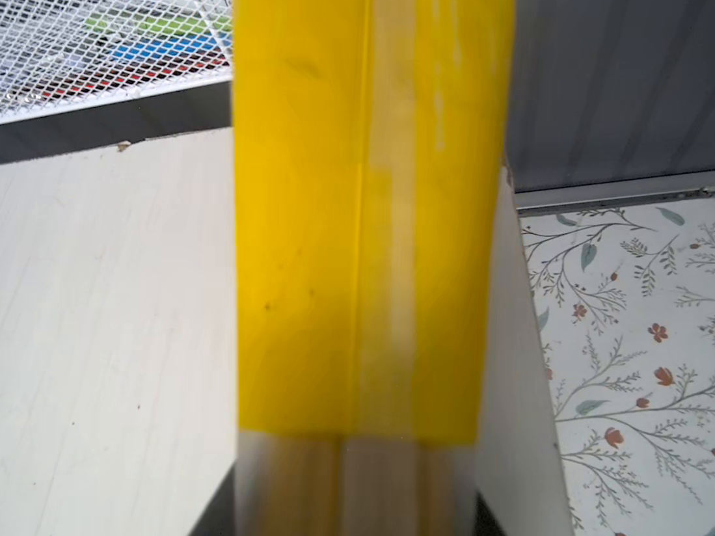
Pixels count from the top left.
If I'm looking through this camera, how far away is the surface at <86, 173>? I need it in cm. Approximately 22.7 centimetres.
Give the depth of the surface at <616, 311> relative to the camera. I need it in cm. It's 46.8 centimetres away.
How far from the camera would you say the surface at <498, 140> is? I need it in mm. The depth is 70 millimetres.
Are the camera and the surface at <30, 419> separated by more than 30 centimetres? nope
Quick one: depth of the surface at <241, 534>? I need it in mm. Approximately 69 millimetres.
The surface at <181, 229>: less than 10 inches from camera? yep
